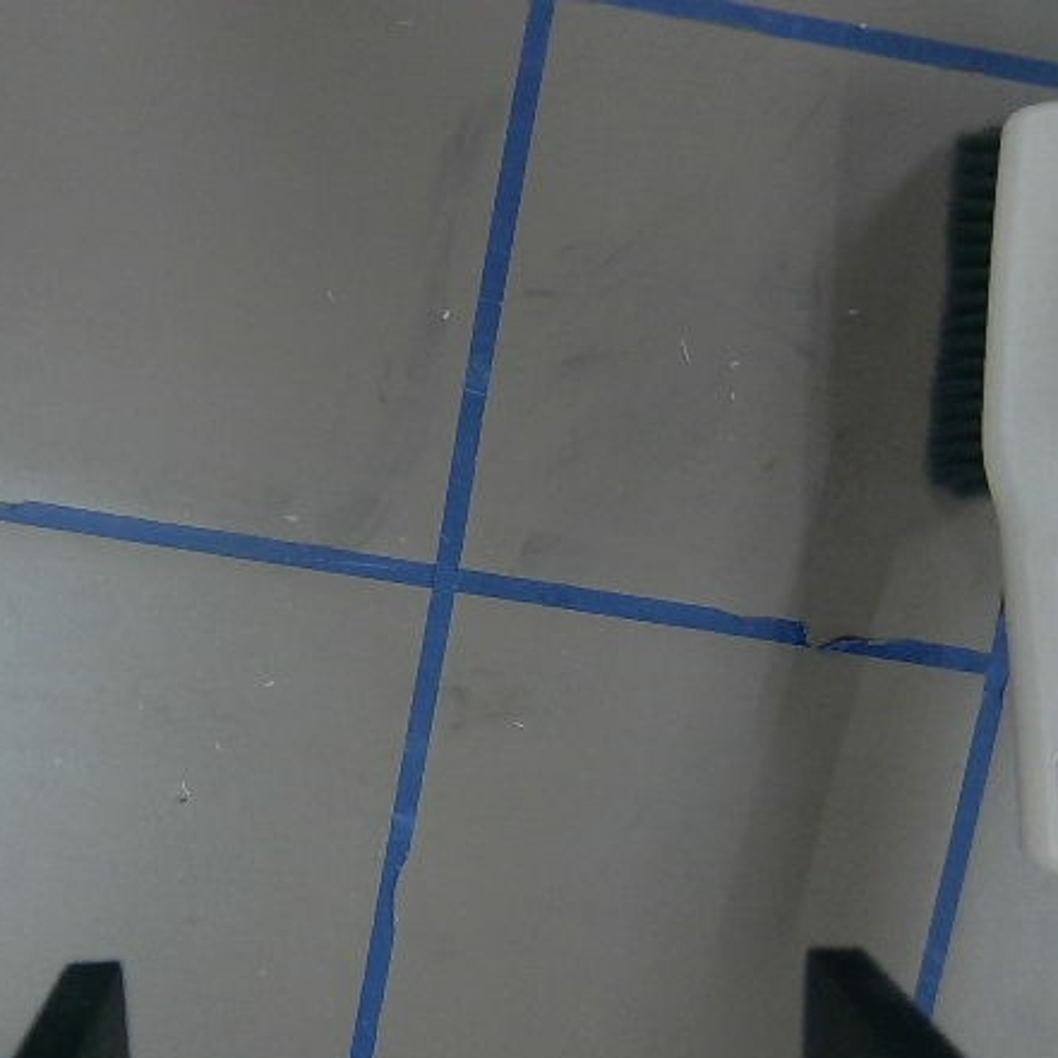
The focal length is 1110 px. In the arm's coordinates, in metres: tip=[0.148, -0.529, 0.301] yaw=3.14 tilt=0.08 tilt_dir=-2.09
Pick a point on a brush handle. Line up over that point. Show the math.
Brush handle: at (1054, 149)
Where the gripper would land: (383, 692)
Offset right in the image ~ 0.244 m
Offset up in the image ~ 0.196 m
Image right, in the arm's axes = (cos(yaw), sin(yaw)) = (cos(3.14), sin(3.14)) = (-1.000, 0.002)
Image up, in the arm's axes = (-sin(yaw), cos(yaw)) = (-0.002, -1.000)
Move = offset right * image right + offset up * image up = 0.244 * (-1.000, 0.002) + 0.196 * (-0.002, -1.000) = (-0.244, -0.196) m
Goal = tip + move = (0.148, -0.529) + (-0.244, -0.196) = (-0.096, -0.725) m
Length of the move = sqrt((-0.244)**2 + (-0.196)**2) = 0.313 m
Already lined up (within 0.02 m)? 0.313 >= 0.02, so no
